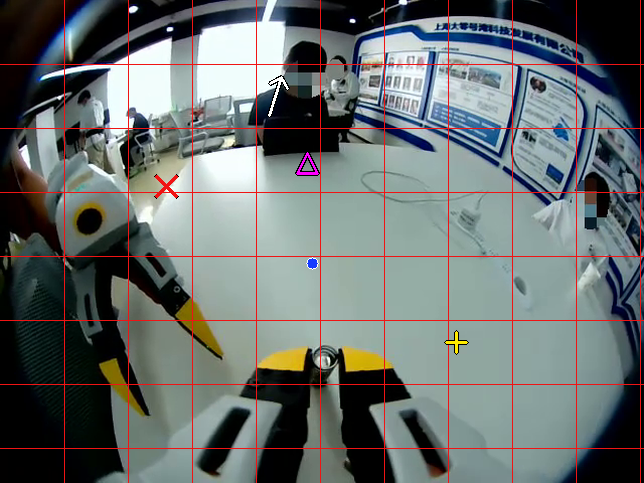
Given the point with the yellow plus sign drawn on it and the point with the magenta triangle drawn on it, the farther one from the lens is the point with the magenta triangle drawn on it.
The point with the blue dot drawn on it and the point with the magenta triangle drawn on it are 34 centimetres apart.
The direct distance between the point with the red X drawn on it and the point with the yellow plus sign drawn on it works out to 290 centimetres.
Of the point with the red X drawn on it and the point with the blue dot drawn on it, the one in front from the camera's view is the point with the blue dot drawn on it.
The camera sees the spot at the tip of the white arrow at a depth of 309 centimetres.
